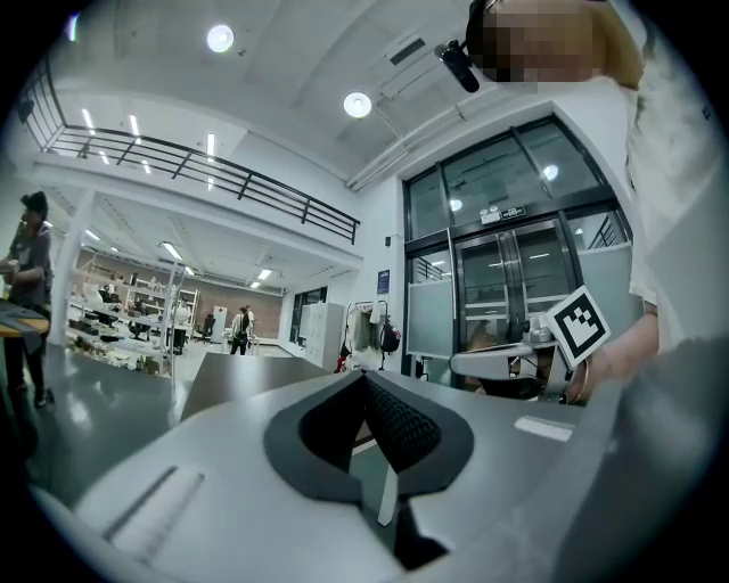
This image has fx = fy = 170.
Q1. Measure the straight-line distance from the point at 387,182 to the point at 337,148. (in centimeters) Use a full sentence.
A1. The segment joining the point at 387,182 and the point at 337,148 has a length of 165.0 centimeters.

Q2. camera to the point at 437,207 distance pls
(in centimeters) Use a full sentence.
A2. The point at 437,207 sits 313.6 centimeters from the camera.

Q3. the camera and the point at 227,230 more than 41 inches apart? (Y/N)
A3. Y

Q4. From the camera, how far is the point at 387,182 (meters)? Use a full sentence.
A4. The point at 387,182 appears at a camera distance of 3.812 meters.

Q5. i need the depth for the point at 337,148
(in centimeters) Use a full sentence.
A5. The point at 337,148 is at a depth of 371.1 centimeters.

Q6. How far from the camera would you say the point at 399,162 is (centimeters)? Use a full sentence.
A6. The range from the camera to the point at 399,162 is 362.8 centimeters.

